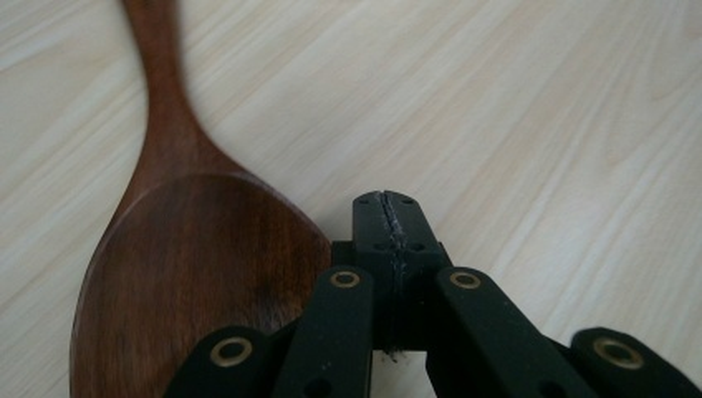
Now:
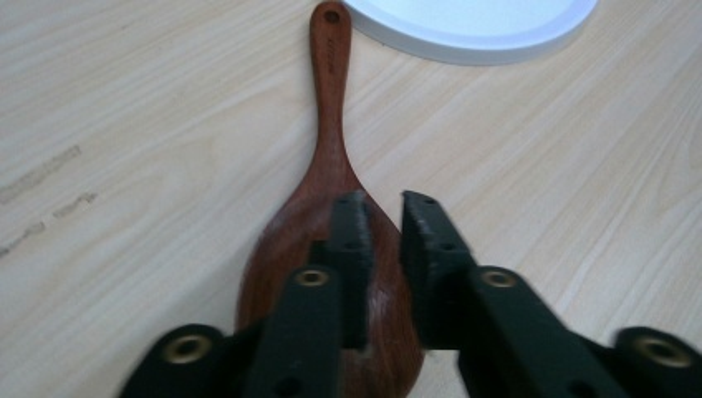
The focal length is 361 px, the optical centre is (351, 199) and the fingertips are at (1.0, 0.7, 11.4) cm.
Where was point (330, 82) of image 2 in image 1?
[148, 20]
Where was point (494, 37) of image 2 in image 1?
out of view
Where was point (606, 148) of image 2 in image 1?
[537, 85]
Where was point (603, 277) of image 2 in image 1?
[542, 254]
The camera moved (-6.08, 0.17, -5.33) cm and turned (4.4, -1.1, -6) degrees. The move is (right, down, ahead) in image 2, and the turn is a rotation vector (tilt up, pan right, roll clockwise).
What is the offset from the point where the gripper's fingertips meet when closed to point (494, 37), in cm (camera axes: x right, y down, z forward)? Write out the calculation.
Match in image 1: out of view, so can't triangulate
Estimated depth ≈ 21.0 cm
Right of the camera = (x − centre x) × depth ÷ focal length = (494 − 351) × 21.0 ÷ 361 = 8.3 cm
Down from the camera = (y − centre y) × depth ÷ focal length = (37 − 199) × 21.0 ÷ 361 = -9.4 cm
From the fingertips = (right, down, depth) − fingertips = (8.3, -9.4, 21.0) − (1.0, 0.7, 11.4) = (7.3, -10.1, 9.6) cm
Between the fingers? no
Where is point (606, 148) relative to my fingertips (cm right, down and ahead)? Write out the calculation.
Match in image 1: (537, 85)
Lens distortion: small
Without the rotation = (537, 85) rotated by (-4.4, 1.1, 6) degrees = (552, 134)
Disparity in x = 552 − 606 = -54 px
Pixels from centre = 552 − 351 = 201 px
Depth = (focal length × move right − pixels from centre × move ahead) ÷ disparity = (361 × (-6.08) − 201 × (-5.33)) ÷ (-54) = (-2194.88 − (-1071.33)) ÷ (-54) = -1123.55 ÷ (-54) = 20.8 cm
Right of the camera ≈ 14.9 cm
Down from the camera ≈ -3.0 cm
From the fingertips = (right, down, depth) − fingertips = (14.9, -3.0, 20.8) − (1.0, 0.7, 11.4) = (13.9, -3.7, 9.4) cm
Between the fingers? no
